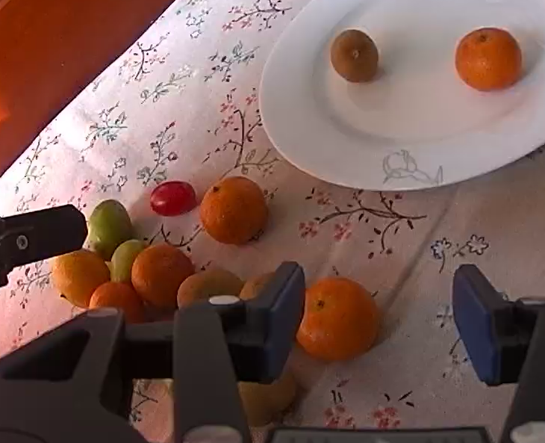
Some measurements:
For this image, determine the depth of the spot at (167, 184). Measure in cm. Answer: Roughly 30.8 cm from the viewpoint.
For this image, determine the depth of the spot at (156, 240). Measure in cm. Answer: Roughly 31.0 cm from the viewpoint.
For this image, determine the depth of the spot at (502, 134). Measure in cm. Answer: Roughly 22.1 cm from the viewpoint.
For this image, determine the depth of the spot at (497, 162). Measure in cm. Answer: Roughly 21.2 cm from the viewpoint.
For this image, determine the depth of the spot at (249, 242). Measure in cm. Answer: Roughly 27.4 cm from the viewpoint.
